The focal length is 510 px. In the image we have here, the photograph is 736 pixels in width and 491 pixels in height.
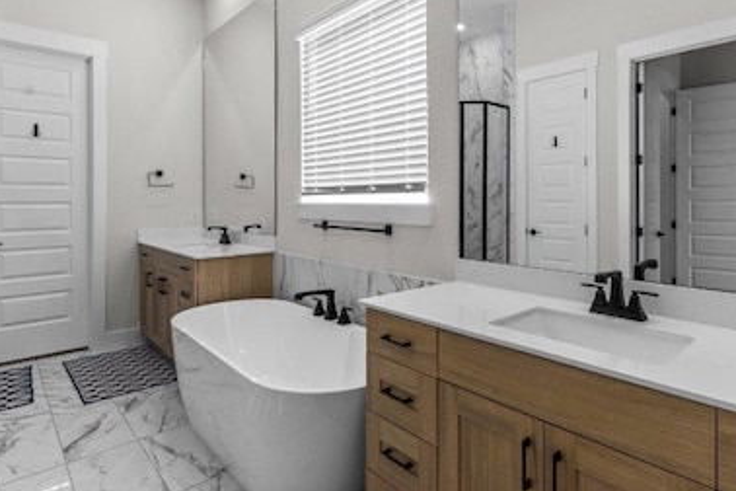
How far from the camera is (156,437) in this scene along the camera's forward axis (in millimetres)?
2691

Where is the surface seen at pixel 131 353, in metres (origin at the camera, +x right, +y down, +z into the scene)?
(-1.75, 0.78, 4.01)

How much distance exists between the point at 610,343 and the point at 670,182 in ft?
1.64

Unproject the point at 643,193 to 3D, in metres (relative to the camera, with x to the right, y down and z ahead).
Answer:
(0.84, -0.16, 1.48)

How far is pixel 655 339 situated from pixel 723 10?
900 millimetres

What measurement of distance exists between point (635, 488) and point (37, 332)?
4017 millimetres

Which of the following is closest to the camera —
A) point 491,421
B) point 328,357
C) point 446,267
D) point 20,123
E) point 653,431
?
point 653,431

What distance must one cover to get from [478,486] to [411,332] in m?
0.43

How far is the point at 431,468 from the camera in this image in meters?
1.52

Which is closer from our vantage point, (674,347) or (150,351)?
(674,347)

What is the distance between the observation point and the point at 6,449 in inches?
103

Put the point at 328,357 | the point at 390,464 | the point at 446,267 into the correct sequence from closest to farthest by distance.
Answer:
the point at 390,464 → the point at 446,267 → the point at 328,357

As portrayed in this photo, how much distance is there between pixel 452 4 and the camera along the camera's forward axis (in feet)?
6.46

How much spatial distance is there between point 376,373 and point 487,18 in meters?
1.36

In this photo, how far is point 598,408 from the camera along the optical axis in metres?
1.08

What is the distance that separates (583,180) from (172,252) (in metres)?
2.72

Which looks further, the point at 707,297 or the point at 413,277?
the point at 413,277

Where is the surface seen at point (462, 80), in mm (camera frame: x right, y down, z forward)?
(391, -677, 1991)

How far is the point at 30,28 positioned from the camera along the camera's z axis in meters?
3.53

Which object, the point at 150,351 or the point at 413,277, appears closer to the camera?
the point at 413,277

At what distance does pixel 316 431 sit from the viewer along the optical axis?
1854mm

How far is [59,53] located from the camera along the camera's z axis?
3711 millimetres

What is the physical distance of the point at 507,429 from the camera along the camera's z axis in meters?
1.28
